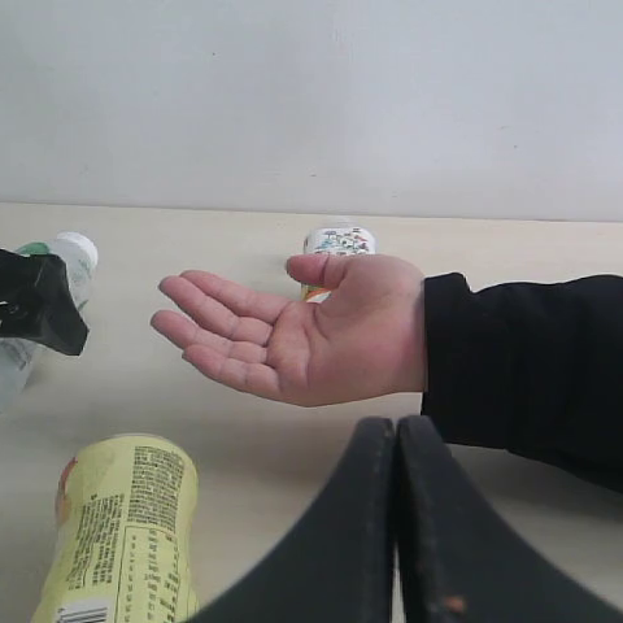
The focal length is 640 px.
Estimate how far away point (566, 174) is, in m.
0.663
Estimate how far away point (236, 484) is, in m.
0.370
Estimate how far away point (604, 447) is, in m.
0.291
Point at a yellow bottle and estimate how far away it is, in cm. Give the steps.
Pixel: (118, 521)
Edge pixels: (57, 528), (189, 530)
Size in pixels = sqrt((189 - 57)^2 + (530 - 528)^2) = 132 px
Real size: about 5.6 cm
Distance = focal length * real size / size in pixels = 640 * 5.6 / 132 = 27.2 cm
